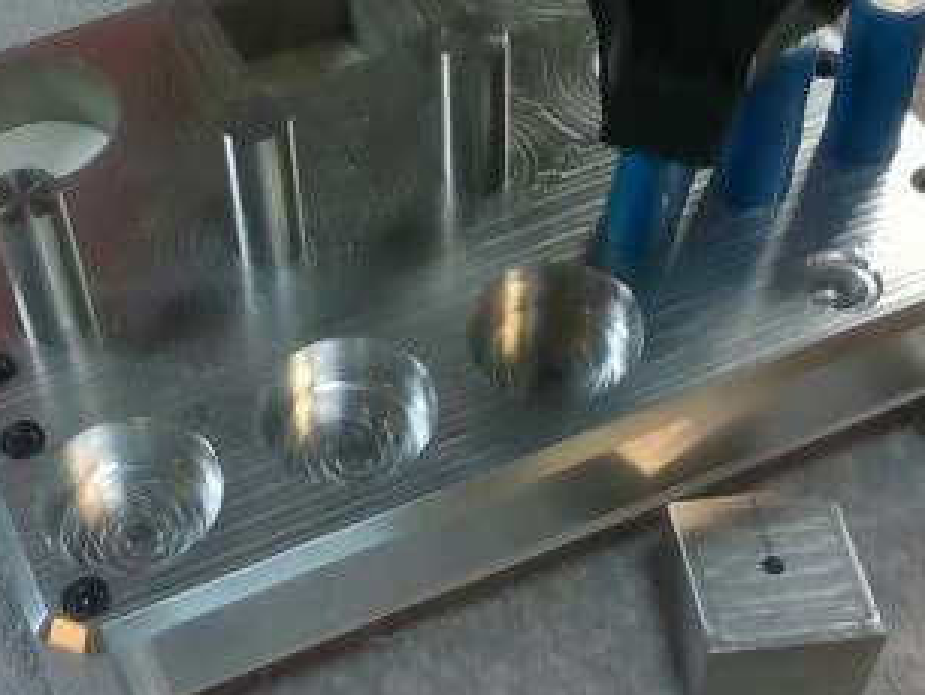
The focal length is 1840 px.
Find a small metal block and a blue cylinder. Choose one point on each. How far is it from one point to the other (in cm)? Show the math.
Small metal block: at (766, 590), depth ≈ 40.7 cm
Blue cylinder: at (893, 4), depth ≈ 41.4 cm
Gap in the image plane ≈ 13.4 cm
Depth gap = 41.4 − 40.7 = 0.7 cm
Total distance = √(gap in the image plane² + depth gap²) = √(13.4² + 0.7²) = 13.4 cm
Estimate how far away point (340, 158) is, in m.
0.462
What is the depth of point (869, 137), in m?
0.440
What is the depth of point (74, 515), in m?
0.400
